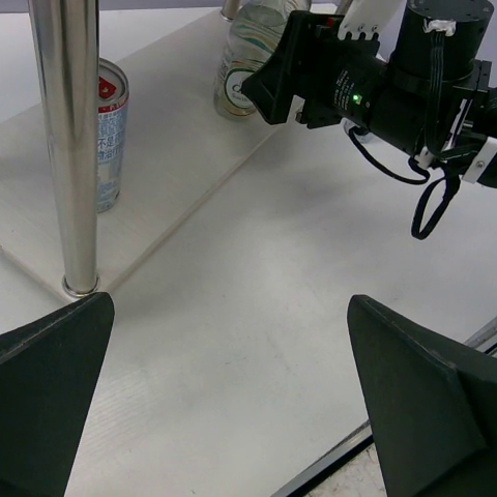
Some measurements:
Only counting the approach direction, the metal leg at (x=64, y=25) is forward of the fingertip plane by 6.3 cm.
The z-distance from the camera to the silver can at (x=115, y=90) is 28.5 cm.
To be in line with the silver can at (x=115, y=90), the fingertips should slide 8.7 cm to the left.
The left/right gap between the gripper fingers and the metal leg at (x=64, y=25) measures 5.5 cm to the left.
